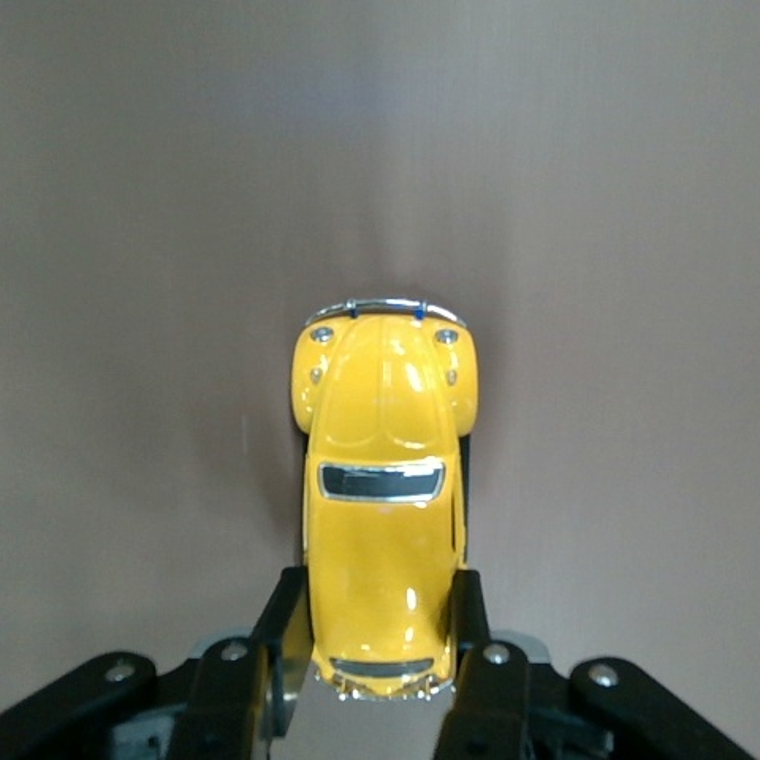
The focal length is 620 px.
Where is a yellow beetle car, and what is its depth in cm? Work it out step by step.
Position in the image: (383, 371)
Edges: (384, 300), (384, 697)
Size in pixels = 697 - 300 = 397 px
True size ≈ 9.9 cm
Distance = focal length × true size / size in pixels = 620 × 9.9 / 397 = 15.5 cm
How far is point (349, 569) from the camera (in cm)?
14.2
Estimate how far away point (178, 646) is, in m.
0.176
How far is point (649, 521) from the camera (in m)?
0.180
